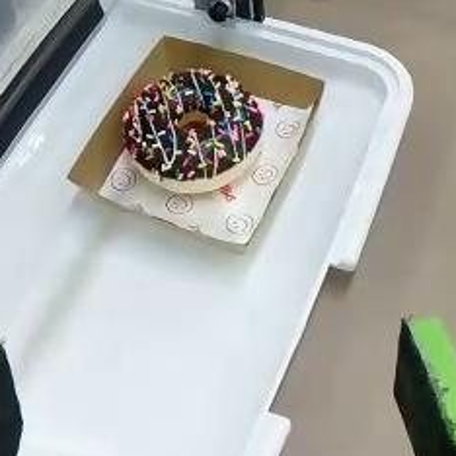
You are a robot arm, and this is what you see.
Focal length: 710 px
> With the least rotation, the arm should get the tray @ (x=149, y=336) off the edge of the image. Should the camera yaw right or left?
right
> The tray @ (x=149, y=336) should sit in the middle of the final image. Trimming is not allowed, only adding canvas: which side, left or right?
left
